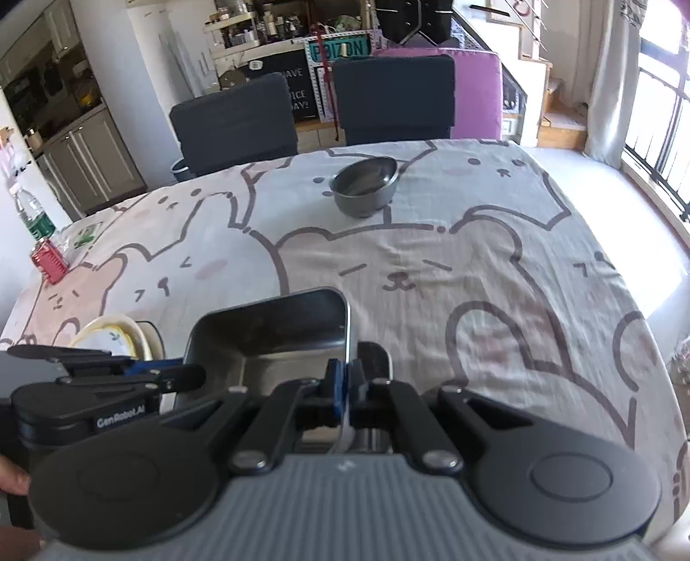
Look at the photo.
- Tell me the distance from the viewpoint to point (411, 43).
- 1418 mm.
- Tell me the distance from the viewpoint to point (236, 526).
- 39 mm.
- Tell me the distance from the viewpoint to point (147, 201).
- 605 mm.
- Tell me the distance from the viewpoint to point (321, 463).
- 56 mm.
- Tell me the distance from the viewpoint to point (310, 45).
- 1496 mm.
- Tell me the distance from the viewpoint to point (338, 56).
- 1555 mm.
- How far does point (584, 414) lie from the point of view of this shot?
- 235 mm.
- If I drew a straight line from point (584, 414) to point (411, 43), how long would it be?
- 1971 mm.
